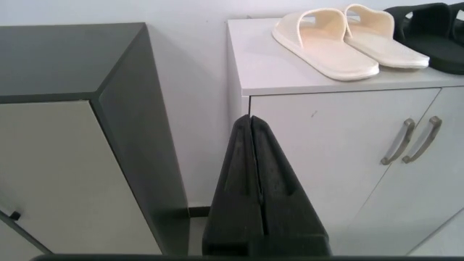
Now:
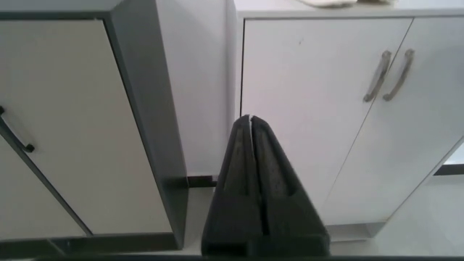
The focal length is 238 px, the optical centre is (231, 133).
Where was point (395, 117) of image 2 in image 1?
[415, 176]
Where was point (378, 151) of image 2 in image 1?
[394, 204]
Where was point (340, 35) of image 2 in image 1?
[357, 106]
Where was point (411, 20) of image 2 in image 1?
[438, 90]
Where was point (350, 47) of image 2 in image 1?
[368, 117]
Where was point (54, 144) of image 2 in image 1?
[45, 213]
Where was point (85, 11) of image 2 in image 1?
[70, 94]
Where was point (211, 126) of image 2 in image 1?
[213, 161]
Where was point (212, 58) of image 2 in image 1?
[213, 97]
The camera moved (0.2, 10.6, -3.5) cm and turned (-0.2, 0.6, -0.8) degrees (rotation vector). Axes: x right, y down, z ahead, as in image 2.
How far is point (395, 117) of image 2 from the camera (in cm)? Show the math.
Match in image 1: (415, 176)
Lens distortion: small
With the camera's turn undone = (415, 176) rotated by (0.2, -0.6, 0.8) degrees = (410, 177)
Shift in y = 177 - 117 = 60 px
Pixels from centre = 177 - 133 = 44 px
Depth = (focal length · move down - pixels from centre · move ahead) / shift = (238 · 10.6 - 44 · (-3.5)) / 60 = (2522.8 - (-154)) / 60 = 2676.8 / 60 = 44.6 cm
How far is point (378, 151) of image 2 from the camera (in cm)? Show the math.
Match in image 1: (394, 204)
Lens distortion: small
With the camera's turn undone = (394, 204) rotated by (0.2, -0.6, 0.8) degrees = (389, 205)
Shift in y = 205 - 151 = 54 px
Pixels from centre = 205 - 133 = 72 px
Depth = (focal length · move down - pixels from centre · move ahead) / shift = (238 · 10.6 - 72 · (-3.5)) / 54 = (2522.8 - (-252)) / 54 = 2774.8 / 54 = 51.4 cm
